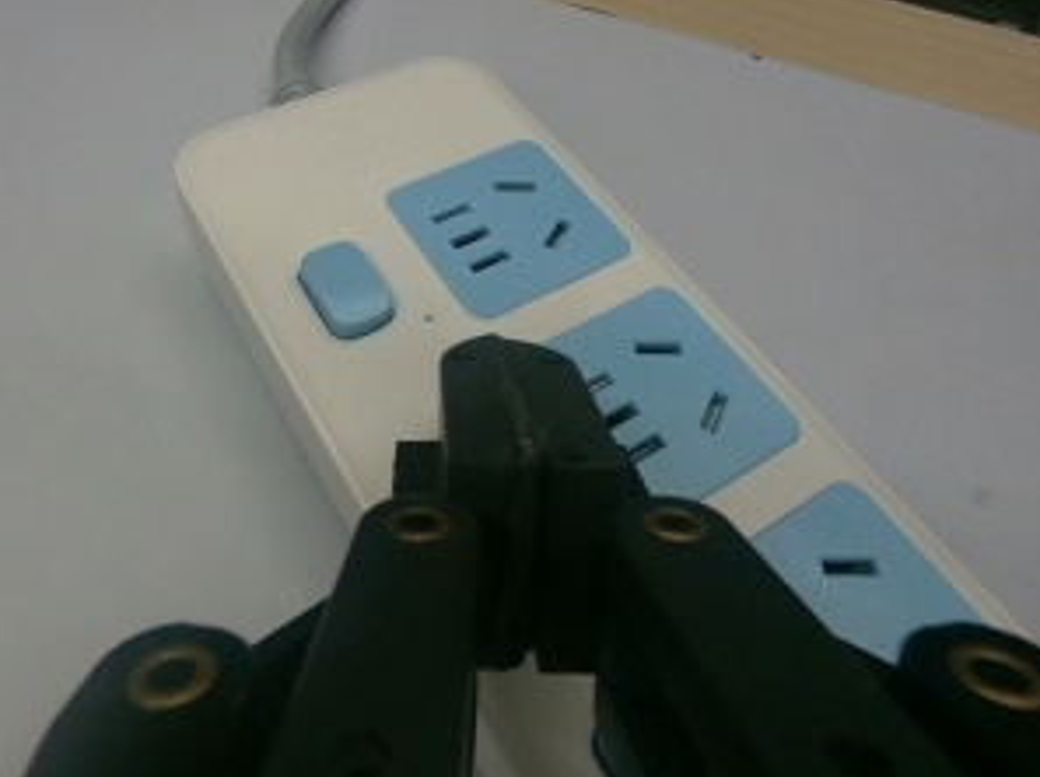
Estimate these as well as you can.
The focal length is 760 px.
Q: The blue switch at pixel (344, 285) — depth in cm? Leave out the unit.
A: 12.6
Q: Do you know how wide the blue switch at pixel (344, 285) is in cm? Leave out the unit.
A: 1.2
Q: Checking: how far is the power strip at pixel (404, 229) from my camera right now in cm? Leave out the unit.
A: 13.6
